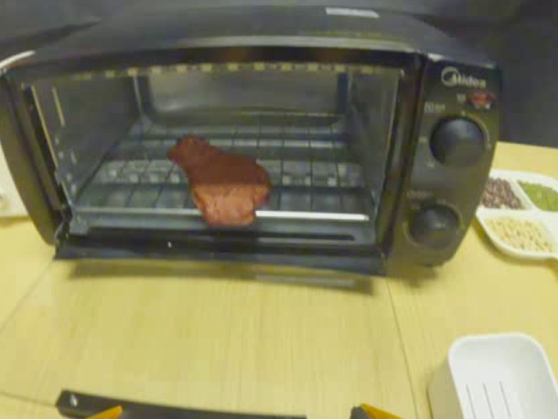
Query: What is the direct line distance between the spot at pixel (352, 216) and the door handle at (184, 418)?
Result: 0.216m.
Query: What is the direct line distance between the spot at pixel (180, 35) and the spot at pixel (185, 130)?
Result: 0.219m.
Query: What is the direct line distance between the spot at pixel (459, 163) and the spot at pixel (341, 351)?
Result: 0.162m.
Query: What is the direct line distance between the spot at pixel (215, 224) and the spot at pixel (443, 112)?
Result: 0.184m.
